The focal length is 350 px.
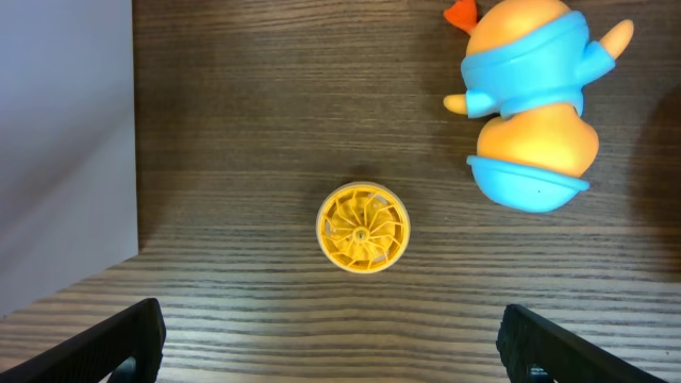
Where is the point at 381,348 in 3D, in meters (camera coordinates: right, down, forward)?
(0.028, 0.102, 0.221)

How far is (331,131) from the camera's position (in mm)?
207

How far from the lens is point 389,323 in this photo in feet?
0.717

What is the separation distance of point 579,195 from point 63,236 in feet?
0.921

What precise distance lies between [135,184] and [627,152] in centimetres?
29.5

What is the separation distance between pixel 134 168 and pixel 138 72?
6.1cm

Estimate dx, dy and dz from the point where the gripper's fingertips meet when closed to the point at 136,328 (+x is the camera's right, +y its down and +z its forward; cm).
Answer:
(-4.7, -0.2, -1.3)

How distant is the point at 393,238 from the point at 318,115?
0.085 m

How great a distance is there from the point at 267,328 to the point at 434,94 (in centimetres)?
18.2

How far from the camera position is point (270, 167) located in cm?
21.4

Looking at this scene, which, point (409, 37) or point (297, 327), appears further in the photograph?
point (297, 327)

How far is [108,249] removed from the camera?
0.673 ft

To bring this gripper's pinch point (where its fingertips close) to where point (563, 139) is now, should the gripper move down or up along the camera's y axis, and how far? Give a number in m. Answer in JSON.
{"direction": "up", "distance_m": 0.057}

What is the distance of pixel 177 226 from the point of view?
227mm

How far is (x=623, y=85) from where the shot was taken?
0.186m

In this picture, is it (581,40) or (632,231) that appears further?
(632,231)

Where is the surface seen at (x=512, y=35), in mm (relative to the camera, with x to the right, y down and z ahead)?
(75, -66, 147)

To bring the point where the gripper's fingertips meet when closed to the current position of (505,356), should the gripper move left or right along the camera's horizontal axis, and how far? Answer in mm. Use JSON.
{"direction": "right", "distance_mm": 46}

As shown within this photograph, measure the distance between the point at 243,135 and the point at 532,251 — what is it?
0.615 feet

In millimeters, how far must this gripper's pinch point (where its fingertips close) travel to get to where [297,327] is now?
145

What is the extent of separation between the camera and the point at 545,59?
144 millimetres

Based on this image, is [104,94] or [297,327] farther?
[297,327]

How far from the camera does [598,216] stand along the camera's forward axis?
196 millimetres

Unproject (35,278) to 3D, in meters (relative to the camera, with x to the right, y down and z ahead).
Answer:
(-0.144, 0.042, 0.163)

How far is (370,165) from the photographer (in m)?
0.207
